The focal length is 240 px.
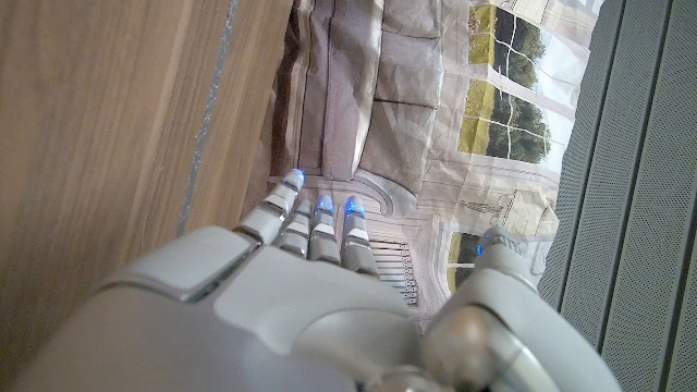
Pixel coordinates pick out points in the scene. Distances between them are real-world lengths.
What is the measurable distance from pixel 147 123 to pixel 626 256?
5.268 ft

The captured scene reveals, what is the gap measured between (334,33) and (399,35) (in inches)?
6.16

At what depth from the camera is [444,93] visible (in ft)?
1.810

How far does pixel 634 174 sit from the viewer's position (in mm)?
1084

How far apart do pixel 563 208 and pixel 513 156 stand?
3.494ft

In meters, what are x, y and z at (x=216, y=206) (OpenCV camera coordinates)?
(-0.214, 0.003, 0.382)

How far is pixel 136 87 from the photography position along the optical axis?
175mm

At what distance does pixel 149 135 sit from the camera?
20.0 centimetres

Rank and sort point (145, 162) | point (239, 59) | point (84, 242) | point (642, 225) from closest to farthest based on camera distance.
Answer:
point (84, 242), point (145, 162), point (239, 59), point (642, 225)

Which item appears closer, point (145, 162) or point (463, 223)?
point (145, 162)

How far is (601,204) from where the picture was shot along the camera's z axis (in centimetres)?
117.2

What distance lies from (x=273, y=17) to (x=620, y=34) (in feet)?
5.899

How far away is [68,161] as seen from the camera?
0.140m

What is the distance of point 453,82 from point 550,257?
1.256 m

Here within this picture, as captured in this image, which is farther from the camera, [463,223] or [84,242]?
[463,223]

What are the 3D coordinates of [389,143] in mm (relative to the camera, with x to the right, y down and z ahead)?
(87, -135, 582)

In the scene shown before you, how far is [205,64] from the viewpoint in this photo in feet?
0.839

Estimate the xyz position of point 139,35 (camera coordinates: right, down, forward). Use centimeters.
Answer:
(-14.6, -10.7, 16.8)

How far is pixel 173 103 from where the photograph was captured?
22.1cm

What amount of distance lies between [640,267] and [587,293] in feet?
0.725

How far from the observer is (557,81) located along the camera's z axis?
0.691 m

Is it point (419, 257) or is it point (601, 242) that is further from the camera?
point (601, 242)

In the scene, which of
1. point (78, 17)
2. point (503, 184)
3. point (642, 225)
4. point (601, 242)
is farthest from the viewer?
point (601, 242)
